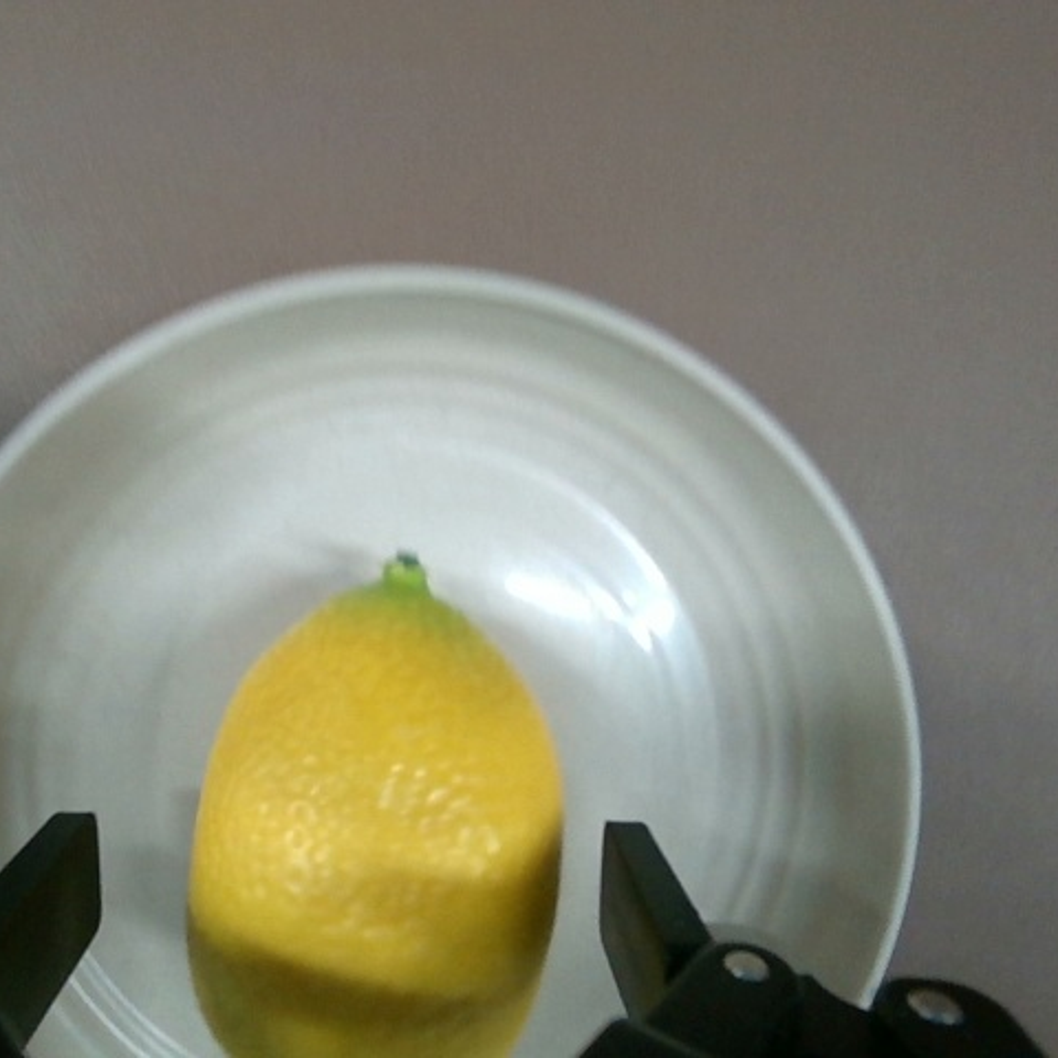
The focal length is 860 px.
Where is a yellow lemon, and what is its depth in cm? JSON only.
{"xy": [380, 818], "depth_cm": 12.5}
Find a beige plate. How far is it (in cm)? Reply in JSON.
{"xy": [686, 554], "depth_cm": 17.0}
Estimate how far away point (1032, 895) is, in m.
0.191
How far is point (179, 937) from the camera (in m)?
0.172
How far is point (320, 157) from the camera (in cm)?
17.6
